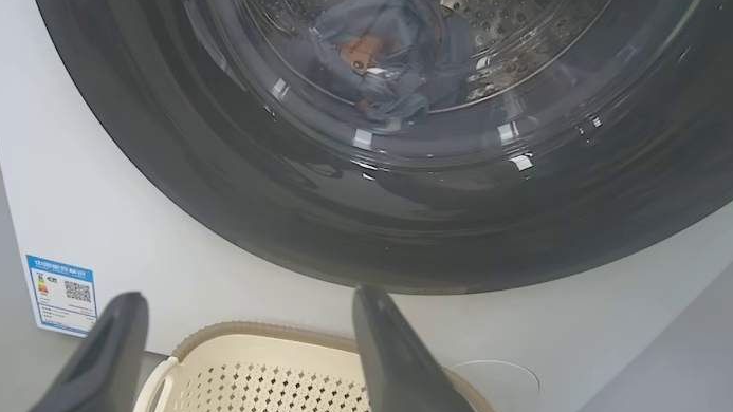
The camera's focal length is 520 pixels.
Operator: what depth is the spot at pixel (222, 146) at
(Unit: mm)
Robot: 336 millimetres
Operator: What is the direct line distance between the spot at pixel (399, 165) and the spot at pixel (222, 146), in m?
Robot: 0.13 metres
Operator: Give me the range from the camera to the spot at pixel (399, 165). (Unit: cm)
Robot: 38 centimetres
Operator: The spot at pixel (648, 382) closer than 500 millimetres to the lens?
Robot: no
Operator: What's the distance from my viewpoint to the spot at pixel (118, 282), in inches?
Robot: 18 inches
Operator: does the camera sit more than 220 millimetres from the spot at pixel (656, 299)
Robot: yes
